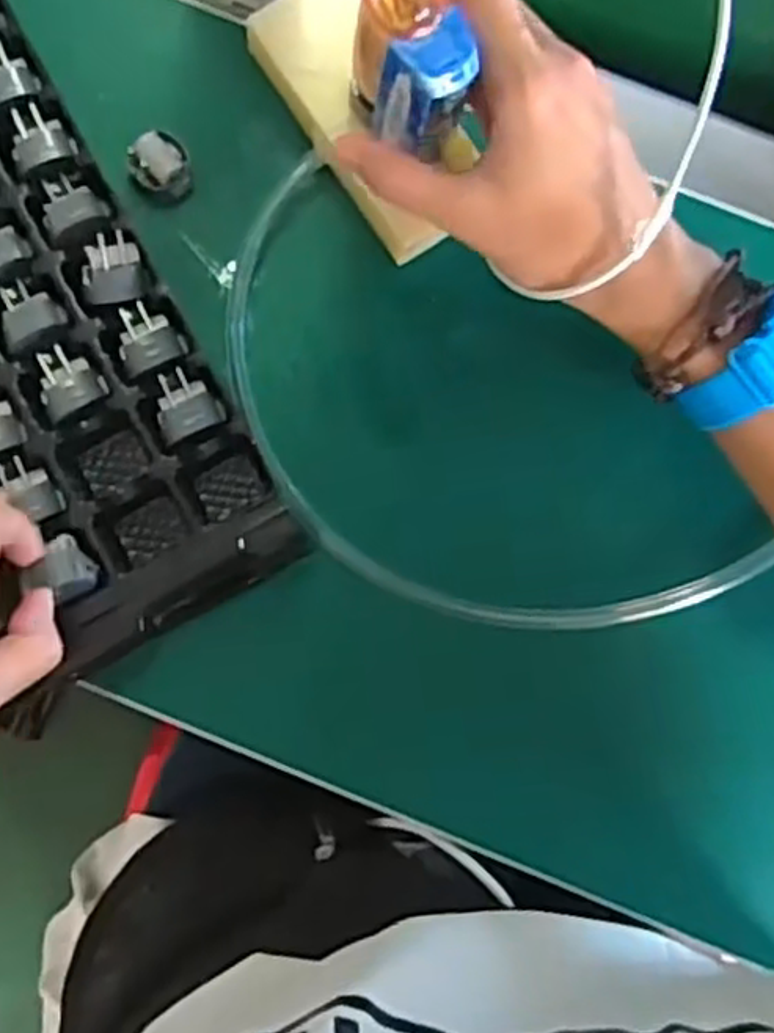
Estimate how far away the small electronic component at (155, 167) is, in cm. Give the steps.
Opposite edges: (159, 130), (159, 204)
Real size ≈ 3.2 cm
Size in pixels = 204 − 130 = 74 px
Focal length ≈ 1000 px
Depth = focal length × real size / size in pixels = 1000 × 3.2 / 74 = 43.2 cm
